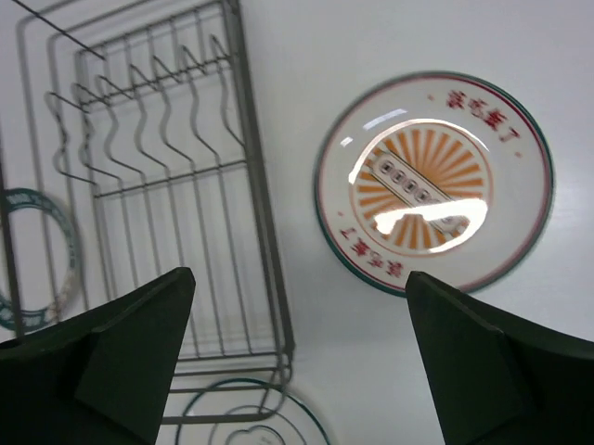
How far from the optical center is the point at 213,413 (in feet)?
1.284

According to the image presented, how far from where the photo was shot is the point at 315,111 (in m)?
0.361

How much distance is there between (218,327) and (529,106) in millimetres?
363

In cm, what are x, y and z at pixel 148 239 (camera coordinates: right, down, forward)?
(-17.7, 1.4, 41.4)

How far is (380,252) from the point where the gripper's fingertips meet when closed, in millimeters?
208

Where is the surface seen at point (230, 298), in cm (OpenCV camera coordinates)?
(-7.7, 7.5, 38.5)

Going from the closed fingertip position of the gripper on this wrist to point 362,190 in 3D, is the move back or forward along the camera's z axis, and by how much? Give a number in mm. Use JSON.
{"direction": "forward", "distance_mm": 199}

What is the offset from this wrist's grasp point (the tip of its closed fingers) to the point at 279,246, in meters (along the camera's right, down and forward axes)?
(-0.021, -0.002, 0.221)

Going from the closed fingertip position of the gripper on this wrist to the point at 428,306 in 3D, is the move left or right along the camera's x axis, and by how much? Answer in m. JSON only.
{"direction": "right", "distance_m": 0.046}

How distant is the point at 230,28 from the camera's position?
38.7 centimetres

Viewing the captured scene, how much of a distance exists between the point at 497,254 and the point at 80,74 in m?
0.509

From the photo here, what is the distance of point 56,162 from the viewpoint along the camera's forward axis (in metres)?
0.453

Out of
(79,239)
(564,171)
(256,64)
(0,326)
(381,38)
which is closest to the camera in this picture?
(564,171)

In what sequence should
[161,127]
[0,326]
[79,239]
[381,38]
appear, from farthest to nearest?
[0,326]
[79,239]
[161,127]
[381,38]

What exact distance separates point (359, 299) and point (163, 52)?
34.6 centimetres

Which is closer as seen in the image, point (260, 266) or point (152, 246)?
point (260, 266)

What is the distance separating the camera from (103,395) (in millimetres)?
84

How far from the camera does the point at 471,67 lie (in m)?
0.323

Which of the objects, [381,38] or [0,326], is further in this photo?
[0,326]

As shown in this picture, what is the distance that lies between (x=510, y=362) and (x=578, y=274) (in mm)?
291

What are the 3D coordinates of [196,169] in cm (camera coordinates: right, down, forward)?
(-11.7, -6.3, 39.7)

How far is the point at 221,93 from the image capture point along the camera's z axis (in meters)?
0.390

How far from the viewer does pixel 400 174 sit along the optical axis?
0.339m

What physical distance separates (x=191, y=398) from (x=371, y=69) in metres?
0.392

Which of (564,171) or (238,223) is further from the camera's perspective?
(238,223)

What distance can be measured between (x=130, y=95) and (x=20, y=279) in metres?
0.279

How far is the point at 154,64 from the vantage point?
16.20 inches
